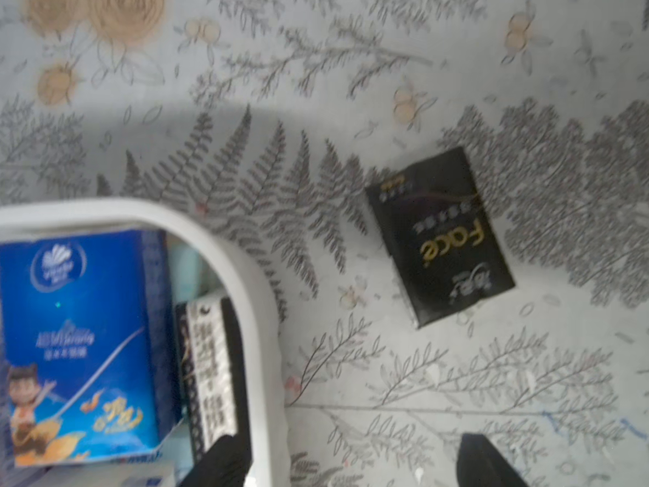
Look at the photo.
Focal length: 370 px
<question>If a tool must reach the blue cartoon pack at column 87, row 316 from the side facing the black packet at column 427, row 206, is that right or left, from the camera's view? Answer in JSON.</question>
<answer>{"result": "right"}</answer>
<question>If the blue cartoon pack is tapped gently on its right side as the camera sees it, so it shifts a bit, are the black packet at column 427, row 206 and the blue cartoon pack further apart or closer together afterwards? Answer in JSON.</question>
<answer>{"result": "further apart"}</answer>
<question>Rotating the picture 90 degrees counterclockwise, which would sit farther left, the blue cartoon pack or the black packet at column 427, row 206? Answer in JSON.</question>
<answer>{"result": "the black packet"}</answer>
